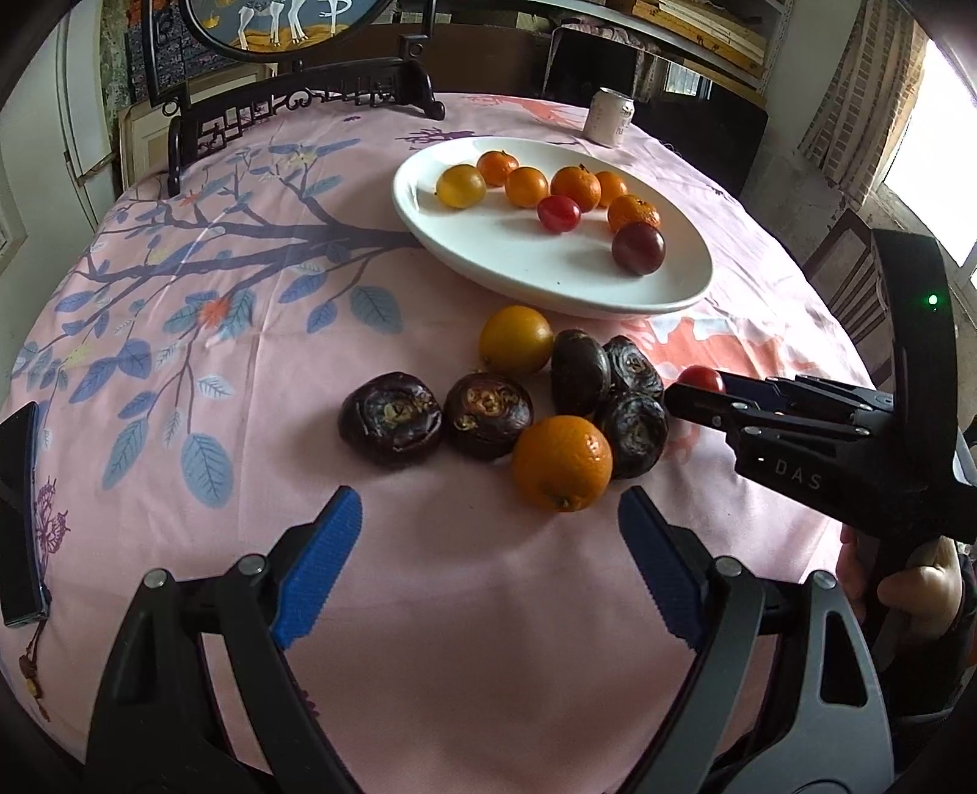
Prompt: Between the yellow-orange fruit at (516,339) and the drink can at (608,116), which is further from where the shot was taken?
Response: drink can

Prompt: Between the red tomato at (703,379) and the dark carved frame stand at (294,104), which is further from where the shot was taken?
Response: dark carved frame stand

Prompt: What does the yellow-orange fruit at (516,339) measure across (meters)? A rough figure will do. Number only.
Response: 0.04

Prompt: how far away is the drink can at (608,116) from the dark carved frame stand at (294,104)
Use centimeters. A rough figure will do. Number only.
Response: 45

